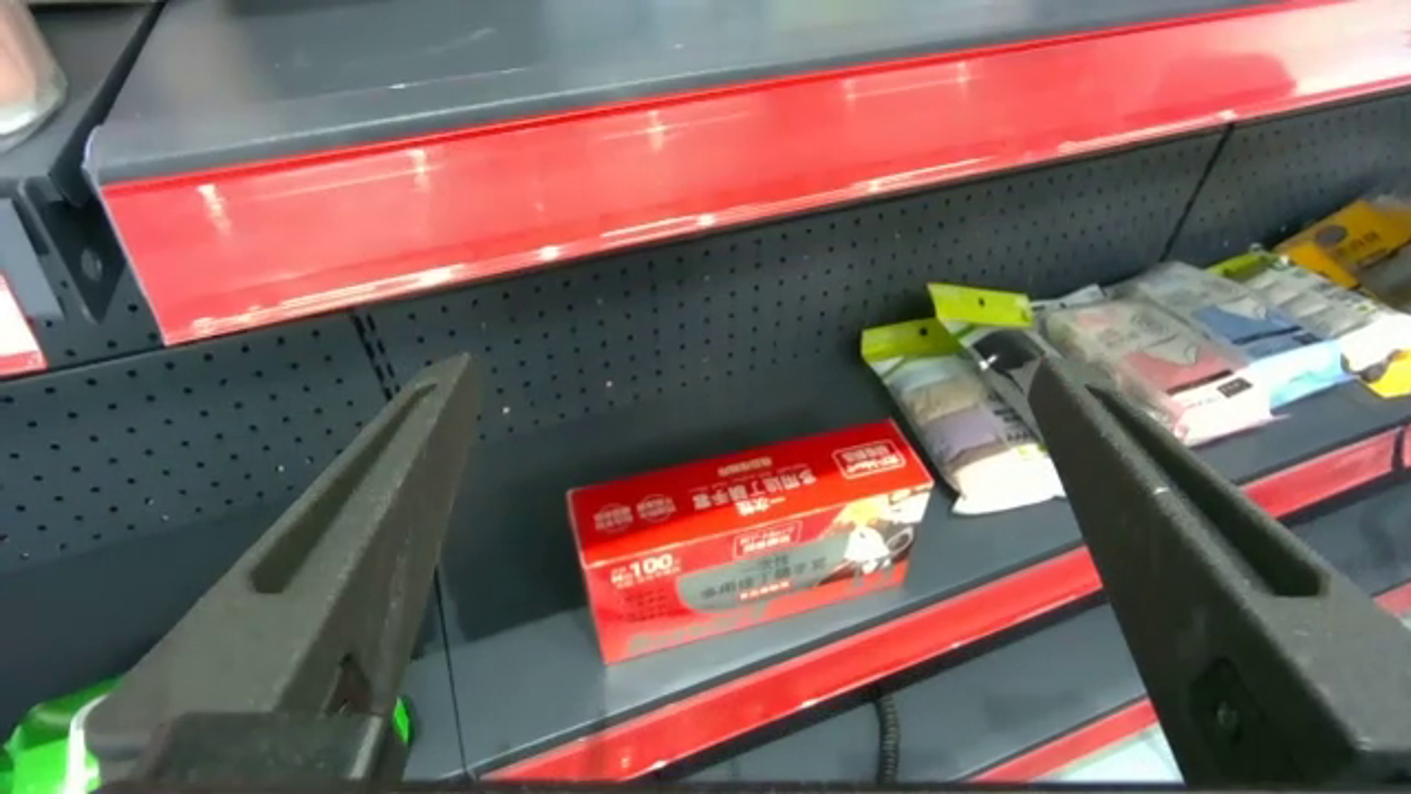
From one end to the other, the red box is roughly 23.2 cm.
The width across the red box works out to 12.5 cm.
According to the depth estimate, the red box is 46.2 cm from the camera.
